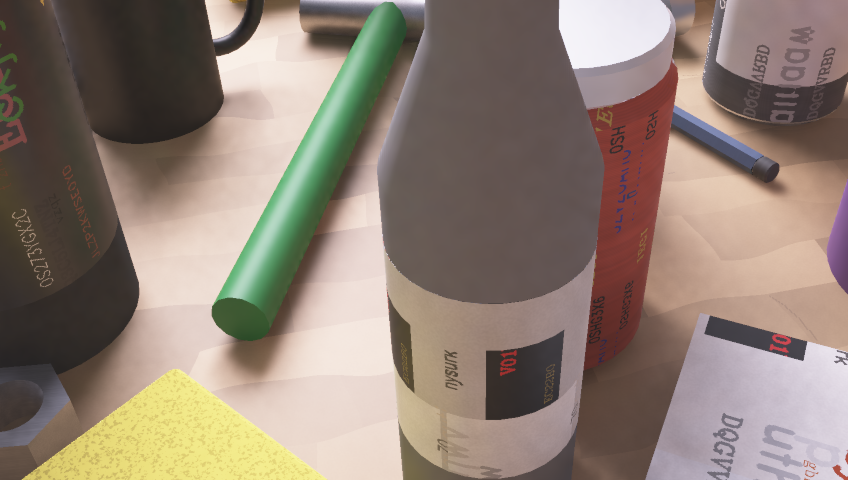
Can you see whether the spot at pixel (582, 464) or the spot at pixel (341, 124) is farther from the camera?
spot at pixel (341, 124)
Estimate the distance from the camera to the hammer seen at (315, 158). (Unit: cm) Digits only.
45.2
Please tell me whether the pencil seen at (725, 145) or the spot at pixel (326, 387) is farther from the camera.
pencil seen at (725, 145)
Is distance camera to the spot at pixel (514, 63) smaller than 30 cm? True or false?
True
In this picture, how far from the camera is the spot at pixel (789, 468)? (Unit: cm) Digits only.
30.3
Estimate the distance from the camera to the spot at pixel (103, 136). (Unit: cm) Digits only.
51.6
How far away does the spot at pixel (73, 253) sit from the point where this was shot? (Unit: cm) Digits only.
36.4
